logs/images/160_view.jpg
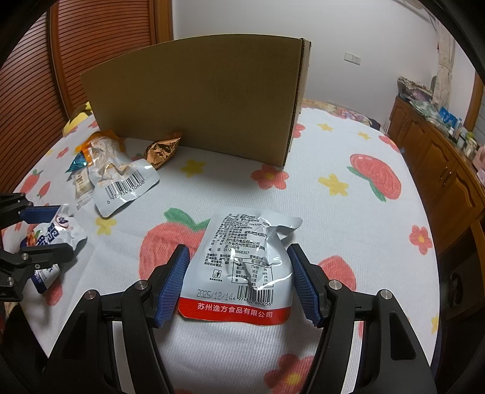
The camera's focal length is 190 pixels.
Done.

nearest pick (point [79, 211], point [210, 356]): point [210, 356]
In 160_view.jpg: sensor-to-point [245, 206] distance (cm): 14.9
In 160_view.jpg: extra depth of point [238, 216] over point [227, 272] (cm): 3.1
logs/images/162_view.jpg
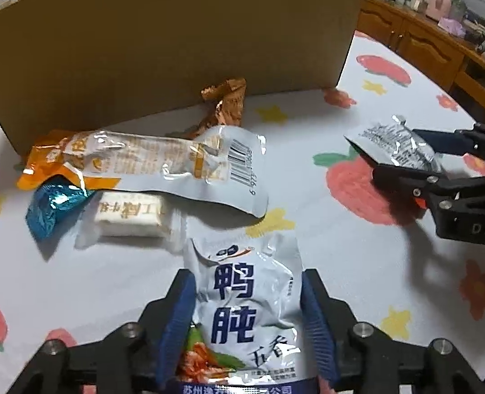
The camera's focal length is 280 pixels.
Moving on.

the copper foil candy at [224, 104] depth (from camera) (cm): 18.7
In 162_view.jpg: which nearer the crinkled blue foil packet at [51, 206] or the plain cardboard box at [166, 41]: crinkled blue foil packet
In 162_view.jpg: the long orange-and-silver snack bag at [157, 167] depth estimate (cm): 14.9
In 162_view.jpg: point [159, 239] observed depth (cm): 14.3
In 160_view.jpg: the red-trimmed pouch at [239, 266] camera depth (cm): 10.0
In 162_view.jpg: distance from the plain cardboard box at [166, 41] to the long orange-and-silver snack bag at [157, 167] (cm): 8.8
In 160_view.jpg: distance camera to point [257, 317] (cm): 9.1
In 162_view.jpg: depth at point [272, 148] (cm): 19.1
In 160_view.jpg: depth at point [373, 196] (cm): 15.4
